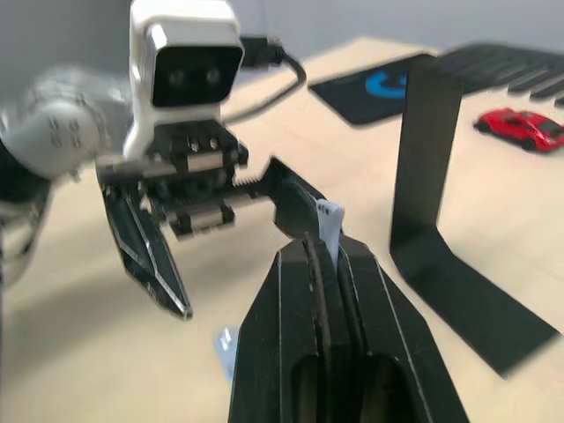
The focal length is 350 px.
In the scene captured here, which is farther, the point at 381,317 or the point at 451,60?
the point at 451,60

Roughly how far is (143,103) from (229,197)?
0.068 metres

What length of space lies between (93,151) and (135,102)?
0.072m

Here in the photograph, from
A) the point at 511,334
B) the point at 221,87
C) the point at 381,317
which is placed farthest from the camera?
the point at 511,334

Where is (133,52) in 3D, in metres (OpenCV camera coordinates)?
(-0.069, -0.074, 0.160)

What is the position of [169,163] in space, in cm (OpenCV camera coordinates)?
(-6.0, -2.5, 18.4)

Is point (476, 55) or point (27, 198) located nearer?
point (476, 55)

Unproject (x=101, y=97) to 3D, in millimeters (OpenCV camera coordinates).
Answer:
(-117, -73, 223)

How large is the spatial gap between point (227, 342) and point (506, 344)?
0.628ft

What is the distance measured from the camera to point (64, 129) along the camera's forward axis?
0.216m

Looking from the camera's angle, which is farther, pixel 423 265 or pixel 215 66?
pixel 423 265

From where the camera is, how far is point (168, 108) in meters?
0.177

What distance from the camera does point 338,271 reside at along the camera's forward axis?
0.074m

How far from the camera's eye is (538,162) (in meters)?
0.372

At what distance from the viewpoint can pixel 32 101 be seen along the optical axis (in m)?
0.214

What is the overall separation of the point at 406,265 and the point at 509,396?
0.358 ft

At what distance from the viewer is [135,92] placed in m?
0.175

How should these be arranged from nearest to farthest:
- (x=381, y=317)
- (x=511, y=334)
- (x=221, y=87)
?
(x=381, y=317) → (x=221, y=87) → (x=511, y=334)

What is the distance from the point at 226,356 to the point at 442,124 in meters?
0.218

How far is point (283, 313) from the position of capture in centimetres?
6.4

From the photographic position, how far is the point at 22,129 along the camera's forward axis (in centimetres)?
21.3

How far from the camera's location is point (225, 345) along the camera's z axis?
253 mm

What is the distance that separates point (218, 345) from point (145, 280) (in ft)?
0.428
